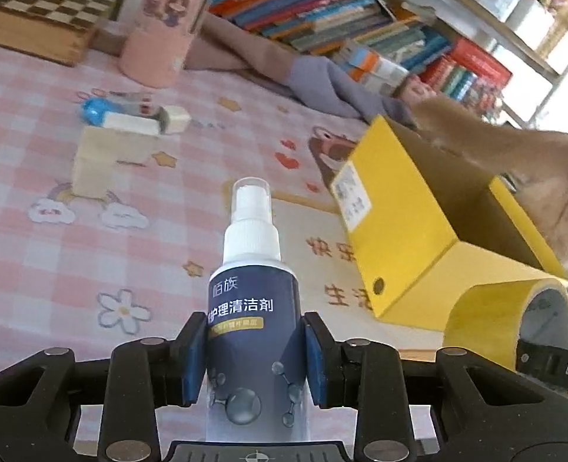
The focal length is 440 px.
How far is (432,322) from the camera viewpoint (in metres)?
0.446

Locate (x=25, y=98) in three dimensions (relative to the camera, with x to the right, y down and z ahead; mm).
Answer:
(-278, -141, 400)

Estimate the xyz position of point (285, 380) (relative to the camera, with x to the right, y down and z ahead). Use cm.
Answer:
(0.1, 4.2, 11.8)

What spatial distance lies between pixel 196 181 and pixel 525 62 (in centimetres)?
98.8

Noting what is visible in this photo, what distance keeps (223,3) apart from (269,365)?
31.35 inches

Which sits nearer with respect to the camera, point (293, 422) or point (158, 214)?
point (293, 422)

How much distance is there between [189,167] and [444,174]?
0.351m

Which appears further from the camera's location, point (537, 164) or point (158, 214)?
point (537, 164)

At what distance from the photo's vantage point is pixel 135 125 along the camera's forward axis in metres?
0.388

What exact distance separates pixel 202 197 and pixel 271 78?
37.2cm

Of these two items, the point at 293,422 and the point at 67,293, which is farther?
the point at 67,293

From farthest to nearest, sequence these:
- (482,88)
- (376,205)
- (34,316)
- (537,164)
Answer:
1. (482,88)
2. (537,164)
3. (376,205)
4. (34,316)

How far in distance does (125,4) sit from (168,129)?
1.126ft

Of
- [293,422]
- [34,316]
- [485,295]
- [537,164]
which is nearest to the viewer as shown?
[293,422]

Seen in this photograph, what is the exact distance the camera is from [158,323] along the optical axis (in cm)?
30.4

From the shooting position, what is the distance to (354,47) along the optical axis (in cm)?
81.2

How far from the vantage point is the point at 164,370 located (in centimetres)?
9.5

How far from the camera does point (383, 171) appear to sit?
0.481 m

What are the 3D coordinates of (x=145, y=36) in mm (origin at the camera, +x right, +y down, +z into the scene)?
(-173, -245, 498)

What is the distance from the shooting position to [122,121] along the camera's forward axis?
0.381 meters

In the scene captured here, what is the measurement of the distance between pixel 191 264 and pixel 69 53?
0.332 meters

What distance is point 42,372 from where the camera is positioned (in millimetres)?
81

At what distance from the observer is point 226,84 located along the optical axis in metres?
0.664
